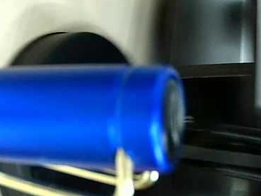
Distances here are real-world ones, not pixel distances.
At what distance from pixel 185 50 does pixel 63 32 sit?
5.46 inches

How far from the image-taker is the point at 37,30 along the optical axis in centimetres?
27.8

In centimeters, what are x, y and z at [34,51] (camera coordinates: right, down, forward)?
(-6.0, -2.9, 25.7)

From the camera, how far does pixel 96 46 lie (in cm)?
29.1

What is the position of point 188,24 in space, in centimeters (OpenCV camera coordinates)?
(5.6, -7.1, 40.4)

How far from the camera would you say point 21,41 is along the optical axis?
10.45 inches

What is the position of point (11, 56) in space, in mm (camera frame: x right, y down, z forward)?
(-75, -26, 258)

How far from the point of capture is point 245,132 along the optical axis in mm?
270

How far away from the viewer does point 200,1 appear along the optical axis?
428 mm

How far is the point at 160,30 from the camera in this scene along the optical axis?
16.65 inches

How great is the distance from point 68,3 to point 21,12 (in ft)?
0.163

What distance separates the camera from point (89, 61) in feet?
0.942

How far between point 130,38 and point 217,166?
14.8 centimetres

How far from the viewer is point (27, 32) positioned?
0.271 metres

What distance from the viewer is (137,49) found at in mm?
385
